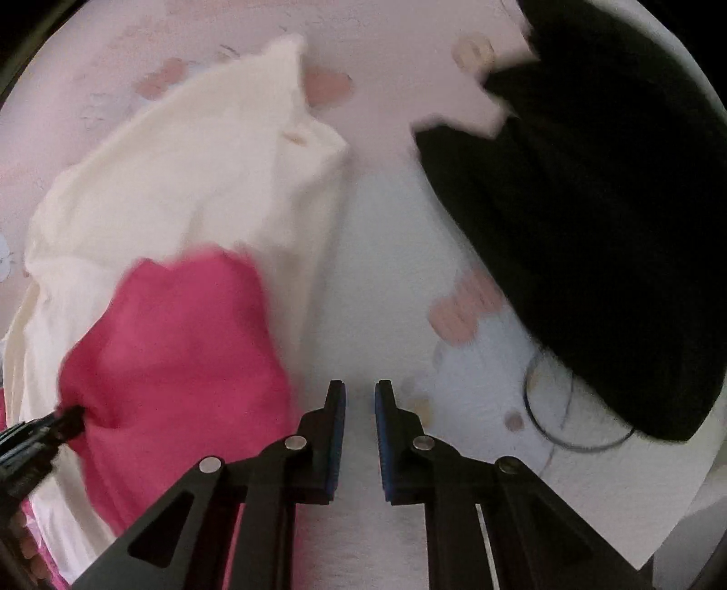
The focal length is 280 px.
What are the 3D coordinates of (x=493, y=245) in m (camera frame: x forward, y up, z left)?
(0.140, 0.036, -0.072)

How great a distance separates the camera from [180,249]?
0.163m

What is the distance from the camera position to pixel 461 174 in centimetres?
15.4

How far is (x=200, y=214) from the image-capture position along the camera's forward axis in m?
0.174

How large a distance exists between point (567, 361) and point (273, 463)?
0.454 ft

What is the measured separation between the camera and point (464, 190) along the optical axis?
0.152 meters

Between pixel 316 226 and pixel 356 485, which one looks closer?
pixel 356 485

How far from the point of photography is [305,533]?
0.097 meters

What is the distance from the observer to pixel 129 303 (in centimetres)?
12.8

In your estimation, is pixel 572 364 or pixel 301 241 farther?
pixel 301 241

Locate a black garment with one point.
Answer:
(600, 218)

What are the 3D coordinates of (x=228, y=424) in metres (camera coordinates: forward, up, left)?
(0.102, -0.048, 0.057)

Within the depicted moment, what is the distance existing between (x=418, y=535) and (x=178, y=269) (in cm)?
19.1

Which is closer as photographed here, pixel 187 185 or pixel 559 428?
pixel 559 428

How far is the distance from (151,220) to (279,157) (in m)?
0.122

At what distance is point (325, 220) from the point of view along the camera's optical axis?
16.3 centimetres

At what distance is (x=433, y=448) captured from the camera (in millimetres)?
72

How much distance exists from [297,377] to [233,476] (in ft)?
0.224
